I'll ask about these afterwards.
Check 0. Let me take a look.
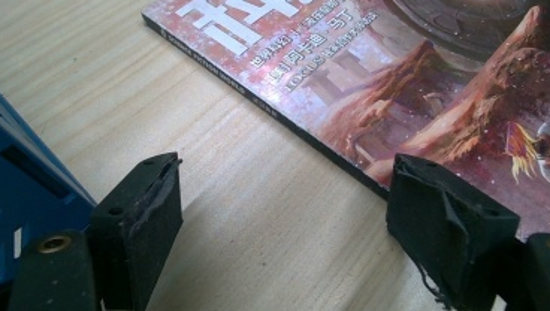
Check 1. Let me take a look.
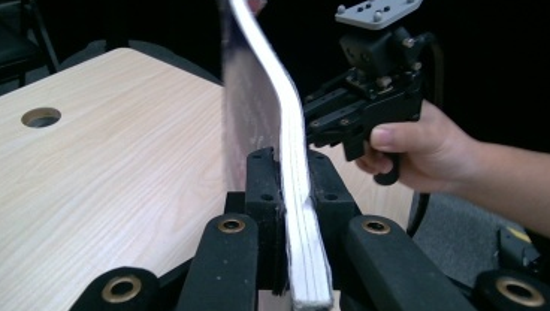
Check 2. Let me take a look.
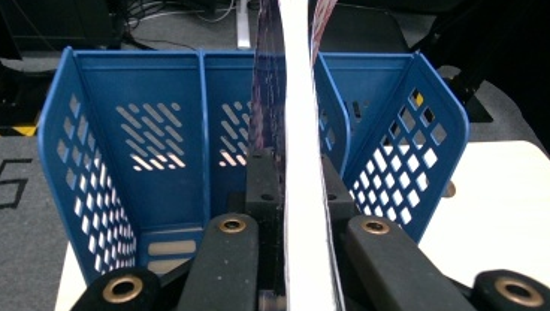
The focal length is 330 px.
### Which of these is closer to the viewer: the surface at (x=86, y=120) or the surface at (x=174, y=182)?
The surface at (x=86, y=120) is closest.

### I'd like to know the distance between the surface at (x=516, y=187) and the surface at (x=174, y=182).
About 56.4 cm, straight-line.

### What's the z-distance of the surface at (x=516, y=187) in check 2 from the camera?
Its depth is about 56.6 cm.

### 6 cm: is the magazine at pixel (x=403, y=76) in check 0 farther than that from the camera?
Yep

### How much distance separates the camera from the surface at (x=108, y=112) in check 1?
Looks like 48.4 cm.

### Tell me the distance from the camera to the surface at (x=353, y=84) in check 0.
Estimated at 12.9 cm.

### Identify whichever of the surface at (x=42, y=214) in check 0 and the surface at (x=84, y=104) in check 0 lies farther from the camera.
It would be the surface at (x=84, y=104) in check 0.

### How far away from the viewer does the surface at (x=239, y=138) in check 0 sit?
12.2 cm or so.

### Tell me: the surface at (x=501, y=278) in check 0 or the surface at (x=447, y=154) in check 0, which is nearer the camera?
the surface at (x=501, y=278) in check 0

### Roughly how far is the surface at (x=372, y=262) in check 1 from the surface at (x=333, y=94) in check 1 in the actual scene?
They're about 23.3 cm apart.

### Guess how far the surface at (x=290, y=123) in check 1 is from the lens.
Its depth is about 9.6 cm.

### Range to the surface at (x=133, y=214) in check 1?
The depth is 36.3 cm.

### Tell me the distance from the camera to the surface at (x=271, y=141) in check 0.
About 12.2 cm.

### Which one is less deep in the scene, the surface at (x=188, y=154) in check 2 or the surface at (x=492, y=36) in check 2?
The surface at (x=188, y=154) in check 2 is the nearer one.

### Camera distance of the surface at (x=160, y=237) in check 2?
Estimated at 40.5 cm.

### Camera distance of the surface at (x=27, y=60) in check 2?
Around 144.6 cm.

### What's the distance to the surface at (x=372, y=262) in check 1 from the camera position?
Roughly 6.2 cm.

